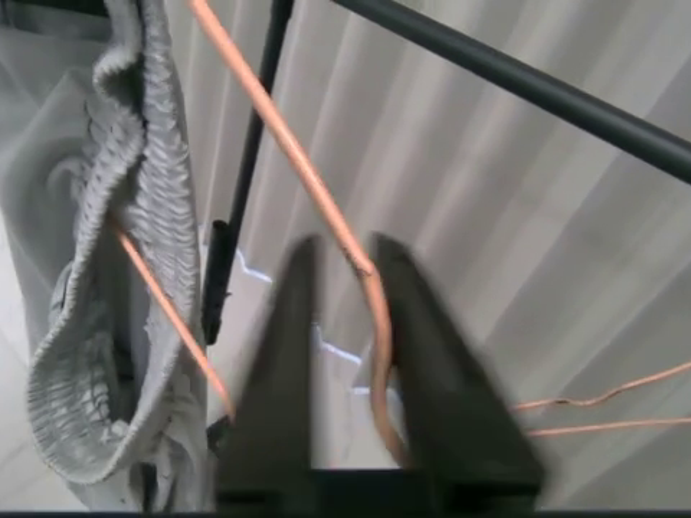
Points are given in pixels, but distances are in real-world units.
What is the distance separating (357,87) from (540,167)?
1.603 feet

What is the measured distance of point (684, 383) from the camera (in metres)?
0.955

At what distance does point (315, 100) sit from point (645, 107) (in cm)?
76.7

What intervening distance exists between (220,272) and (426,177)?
61.7cm

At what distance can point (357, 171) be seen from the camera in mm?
1298

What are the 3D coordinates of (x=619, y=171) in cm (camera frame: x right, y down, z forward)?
(52.3, -16.7, 92.3)

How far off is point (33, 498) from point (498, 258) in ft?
3.943

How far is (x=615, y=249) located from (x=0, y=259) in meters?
1.730

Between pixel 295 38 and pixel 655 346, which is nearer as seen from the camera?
pixel 655 346

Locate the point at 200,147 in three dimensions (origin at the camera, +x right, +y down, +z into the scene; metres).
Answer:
(-0.516, -0.399, 1.614)

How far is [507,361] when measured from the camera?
3.947 feet

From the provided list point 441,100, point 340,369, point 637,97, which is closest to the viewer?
point 637,97

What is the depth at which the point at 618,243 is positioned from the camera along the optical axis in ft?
3.183

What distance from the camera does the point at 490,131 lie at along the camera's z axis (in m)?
1.032

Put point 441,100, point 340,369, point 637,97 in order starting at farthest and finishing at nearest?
1. point 340,369
2. point 441,100
3. point 637,97

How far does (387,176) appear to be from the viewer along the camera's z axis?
1.235m

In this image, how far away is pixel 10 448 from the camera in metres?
1.031

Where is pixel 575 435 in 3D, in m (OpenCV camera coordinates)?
(0.542, 0.418, 1.135)

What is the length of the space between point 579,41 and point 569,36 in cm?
2.0

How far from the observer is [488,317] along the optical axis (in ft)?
3.888

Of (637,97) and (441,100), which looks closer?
(637,97)

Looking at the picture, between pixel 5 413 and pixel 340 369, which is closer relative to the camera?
pixel 5 413

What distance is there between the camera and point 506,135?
1.017 metres
